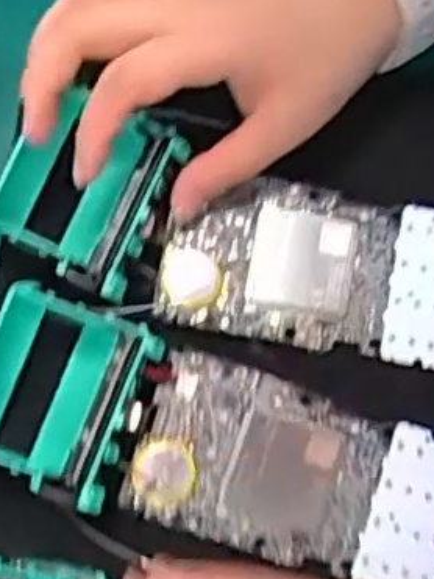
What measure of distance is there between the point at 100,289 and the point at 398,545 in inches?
6.10

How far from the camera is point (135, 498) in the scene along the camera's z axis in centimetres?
34.1

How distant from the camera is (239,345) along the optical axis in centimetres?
37.0

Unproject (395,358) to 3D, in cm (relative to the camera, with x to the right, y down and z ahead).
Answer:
(7.4, 2.8, 36.8)

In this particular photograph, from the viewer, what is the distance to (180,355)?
0.357 metres

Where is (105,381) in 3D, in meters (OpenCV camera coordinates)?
(-0.043, 0.036, 0.347)

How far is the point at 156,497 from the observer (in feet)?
1.115

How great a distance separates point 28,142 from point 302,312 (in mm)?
127

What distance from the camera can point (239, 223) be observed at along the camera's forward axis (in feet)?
1.243

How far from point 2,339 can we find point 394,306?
0.158 m

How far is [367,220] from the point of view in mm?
379

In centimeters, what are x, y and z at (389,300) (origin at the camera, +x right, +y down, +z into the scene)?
(7.2, 0.5, 37.4)

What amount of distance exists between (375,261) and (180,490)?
126mm

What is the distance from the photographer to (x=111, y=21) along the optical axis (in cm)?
35.1

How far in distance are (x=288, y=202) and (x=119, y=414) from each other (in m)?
0.116

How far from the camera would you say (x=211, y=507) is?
1.130 ft

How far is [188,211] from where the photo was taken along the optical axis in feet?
1.225

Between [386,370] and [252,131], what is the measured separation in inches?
4.33
